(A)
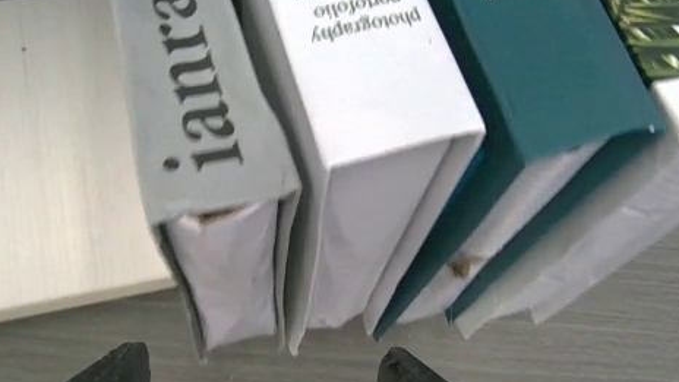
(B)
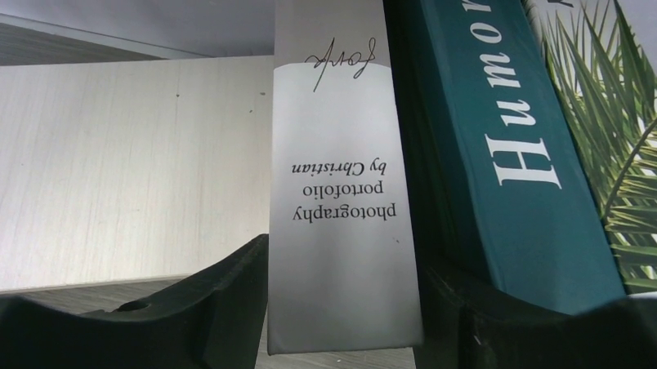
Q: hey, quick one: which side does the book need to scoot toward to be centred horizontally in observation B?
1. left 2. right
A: 1
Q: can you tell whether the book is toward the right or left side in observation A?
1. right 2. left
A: 2
